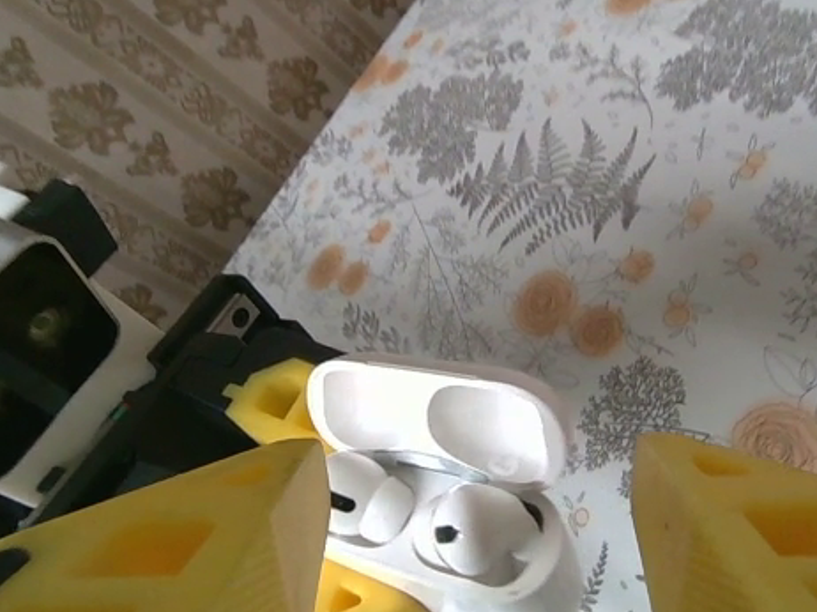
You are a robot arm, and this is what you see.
**Question:** If the fingertips moved straight toward the charging case at pixel (457,421) and could travel 0.06m, would they reach it? Write 1 for yes and 0 for no.
**Answer:** 1

**Question:** Going from the white earbud at pixel (370,501) to the charging case at pixel (457,421), what are the camera-frame left/right, up/down and forward/back distances? (in m)
**Answer:** Right: 0.017m; up: 0.015m; forward: 0.001m.

